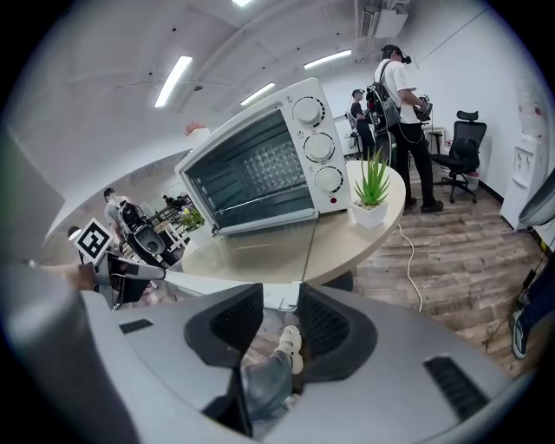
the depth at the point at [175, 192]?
Roughly 400 cm
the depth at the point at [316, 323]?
Roughly 8 cm
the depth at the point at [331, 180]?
Roughly 23 cm
